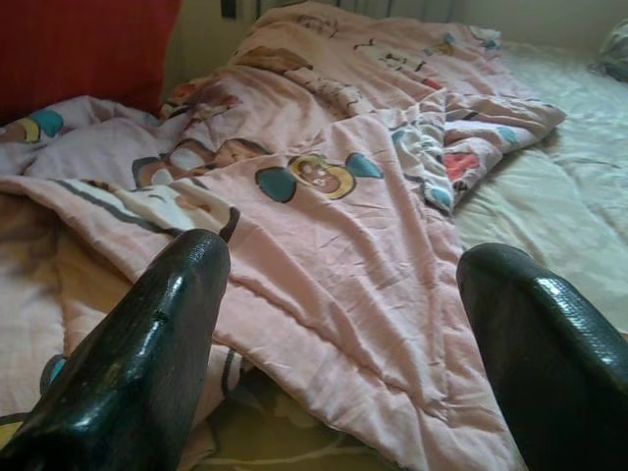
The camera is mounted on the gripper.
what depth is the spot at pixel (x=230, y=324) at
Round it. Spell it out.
twenty-six centimetres
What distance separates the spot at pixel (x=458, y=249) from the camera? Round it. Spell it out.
forty-two centimetres
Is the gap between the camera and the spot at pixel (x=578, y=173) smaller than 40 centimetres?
no
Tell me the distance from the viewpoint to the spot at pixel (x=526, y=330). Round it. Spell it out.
seven centimetres
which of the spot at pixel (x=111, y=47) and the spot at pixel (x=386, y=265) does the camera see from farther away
the spot at pixel (x=111, y=47)
